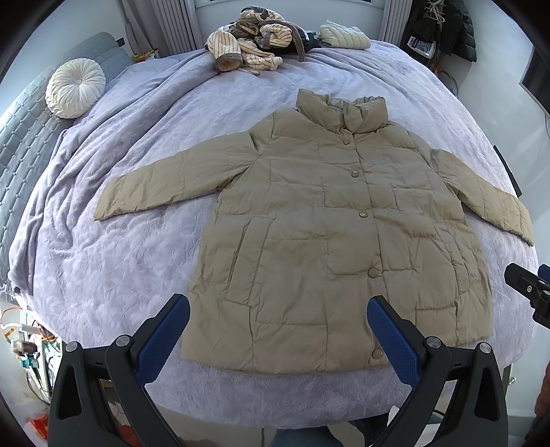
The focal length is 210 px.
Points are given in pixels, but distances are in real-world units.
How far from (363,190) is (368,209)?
0.044 metres

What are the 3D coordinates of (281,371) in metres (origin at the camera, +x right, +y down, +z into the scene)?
(0.003, 0.185, 0.241)

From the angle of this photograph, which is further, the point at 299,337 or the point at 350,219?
the point at 350,219

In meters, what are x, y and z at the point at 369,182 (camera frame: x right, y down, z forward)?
(0.179, -0.099, 0.387)

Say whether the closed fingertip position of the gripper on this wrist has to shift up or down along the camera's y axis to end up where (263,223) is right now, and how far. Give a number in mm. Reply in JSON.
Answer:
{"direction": "up", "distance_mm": 50}

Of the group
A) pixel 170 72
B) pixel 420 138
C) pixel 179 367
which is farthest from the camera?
pixel 170 72

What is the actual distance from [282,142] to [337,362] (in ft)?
1.381

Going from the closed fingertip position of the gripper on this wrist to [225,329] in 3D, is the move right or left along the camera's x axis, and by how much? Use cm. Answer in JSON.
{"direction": "left", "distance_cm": 7.5}

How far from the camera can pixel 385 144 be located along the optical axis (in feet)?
1.424

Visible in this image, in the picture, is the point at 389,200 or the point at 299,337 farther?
the point at 389,200

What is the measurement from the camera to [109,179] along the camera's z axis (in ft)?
1.510

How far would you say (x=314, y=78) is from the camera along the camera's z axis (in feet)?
1.983

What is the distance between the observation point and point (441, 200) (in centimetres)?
35.0

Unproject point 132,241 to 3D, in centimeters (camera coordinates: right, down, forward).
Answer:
(-30.9, 1.9, 37.2)

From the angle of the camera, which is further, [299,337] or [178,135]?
[178,135]

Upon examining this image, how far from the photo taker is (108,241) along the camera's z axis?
14.54 inches

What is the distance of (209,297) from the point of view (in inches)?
11.69

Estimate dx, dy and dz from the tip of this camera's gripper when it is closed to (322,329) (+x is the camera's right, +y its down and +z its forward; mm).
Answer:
(60, 97, 134)

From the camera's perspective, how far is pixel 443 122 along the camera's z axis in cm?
48.8

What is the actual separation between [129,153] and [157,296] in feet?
1.523

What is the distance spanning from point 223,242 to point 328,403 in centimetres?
29.7

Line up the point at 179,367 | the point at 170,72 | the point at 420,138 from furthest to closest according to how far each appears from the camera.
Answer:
the point at 170,72
the point at 420,138
the point at 179,367

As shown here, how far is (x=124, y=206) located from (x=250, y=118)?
0.390 meters

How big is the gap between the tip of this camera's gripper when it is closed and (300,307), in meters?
0.170

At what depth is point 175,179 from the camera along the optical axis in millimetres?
421

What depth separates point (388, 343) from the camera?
81 millimetres

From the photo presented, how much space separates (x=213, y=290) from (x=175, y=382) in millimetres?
166
